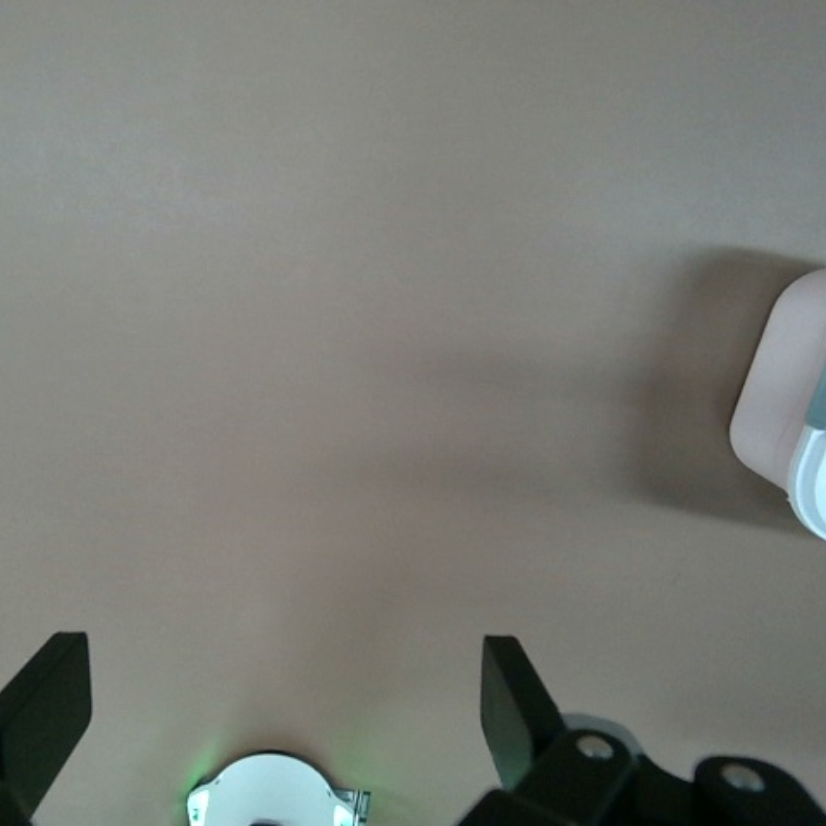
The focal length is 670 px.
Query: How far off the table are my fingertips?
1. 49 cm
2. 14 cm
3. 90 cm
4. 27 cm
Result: 1
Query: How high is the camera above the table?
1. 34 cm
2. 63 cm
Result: 2
